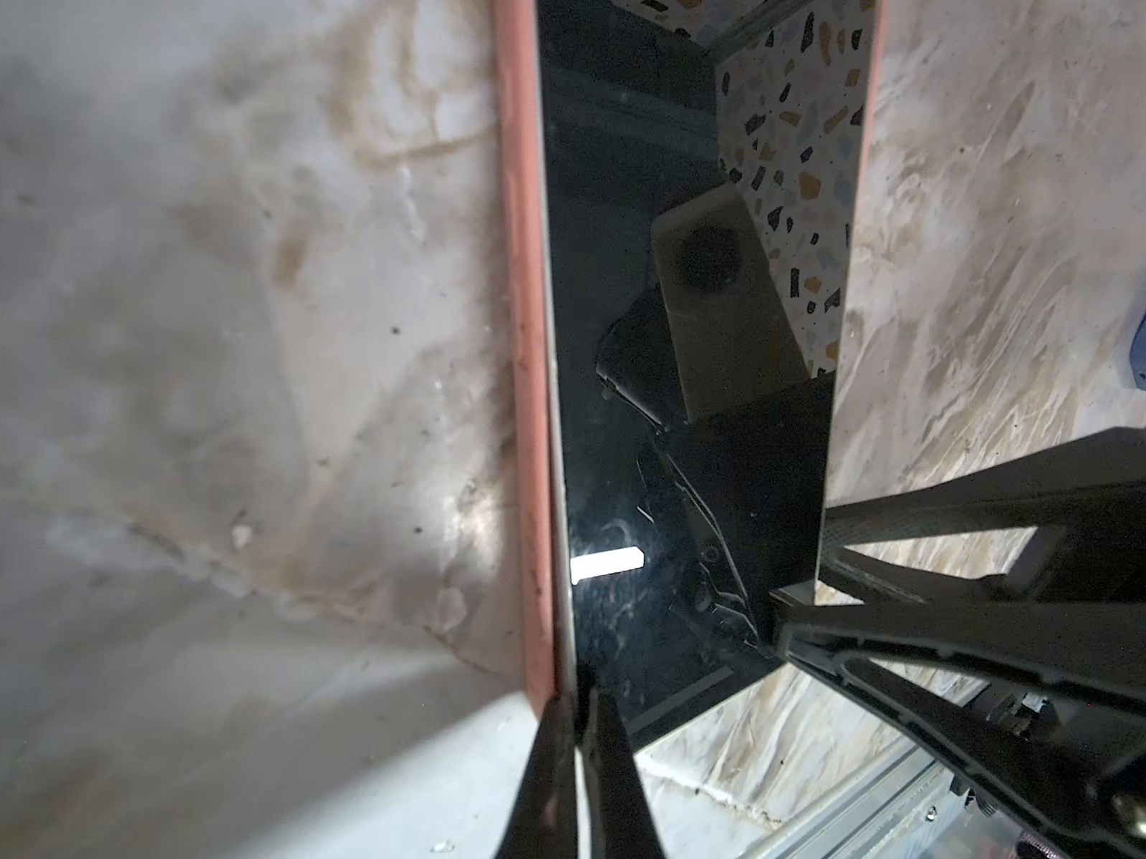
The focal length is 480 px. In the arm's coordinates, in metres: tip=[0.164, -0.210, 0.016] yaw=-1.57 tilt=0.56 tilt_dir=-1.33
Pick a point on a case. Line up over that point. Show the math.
Case: at (531, 373)
Where the gripper would land: (551, 685)
Gap right in the picture ≈ -0.002 m
Gap up in the picture ≈ 0.063 m
Picture right, in the arm's axes = (cos(yaw), sin(yaw)) = (cos(-1.57), sin(-1.57)) = (0.001, -1.000)
Picture up, in the arm's axes = (-sin(yaw), cos(yaw)) = (1.000, 0.001)
Move = gap right × picture right + gap up × picture up = -0.002 × (0.001, -1.000) + 0.063 × (1.000, 0.001) = (0.063, 0.002) m
Target = tip + move = (0.164, -0.210) + (0.063, 0.002) = (0.227, -0.208) m
Length of the move = √(0.063² + 0.002²) = 0.063 m
Already lined up (within 0.02 m)? 0.063 ≥ 0.02, so no
